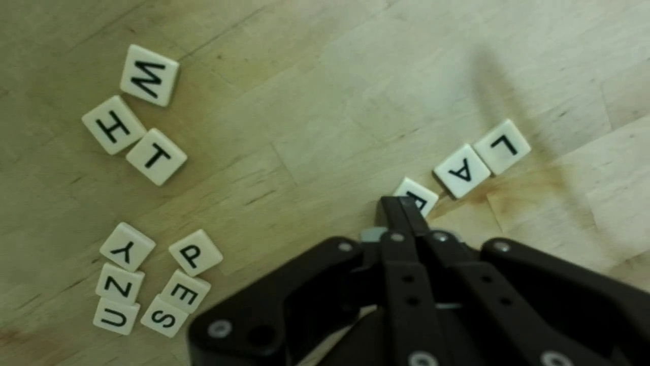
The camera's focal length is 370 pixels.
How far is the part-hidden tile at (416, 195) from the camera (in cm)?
17.1
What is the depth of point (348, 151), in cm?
16.5
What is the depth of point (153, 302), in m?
0.18
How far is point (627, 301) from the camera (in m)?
0.09
